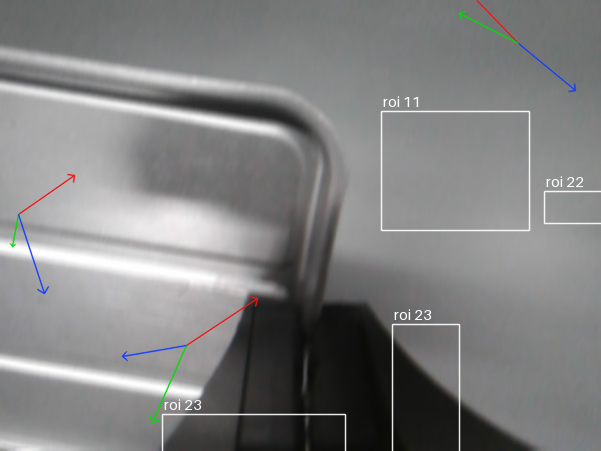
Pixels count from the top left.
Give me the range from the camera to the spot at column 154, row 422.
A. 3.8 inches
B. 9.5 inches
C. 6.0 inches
C
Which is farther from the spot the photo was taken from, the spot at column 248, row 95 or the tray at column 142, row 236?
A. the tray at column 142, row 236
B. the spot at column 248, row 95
A
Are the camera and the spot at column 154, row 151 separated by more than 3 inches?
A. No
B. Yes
B
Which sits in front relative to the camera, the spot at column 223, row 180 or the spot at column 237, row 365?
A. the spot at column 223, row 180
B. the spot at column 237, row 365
B
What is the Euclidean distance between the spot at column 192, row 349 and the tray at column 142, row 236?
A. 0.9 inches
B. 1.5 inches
B
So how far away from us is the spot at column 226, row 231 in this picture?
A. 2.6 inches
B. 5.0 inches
B
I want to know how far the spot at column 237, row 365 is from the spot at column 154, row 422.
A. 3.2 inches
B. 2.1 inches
A
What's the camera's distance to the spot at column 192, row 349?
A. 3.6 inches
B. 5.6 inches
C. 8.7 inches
B
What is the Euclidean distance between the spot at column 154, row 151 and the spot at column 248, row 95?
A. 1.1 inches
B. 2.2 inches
A
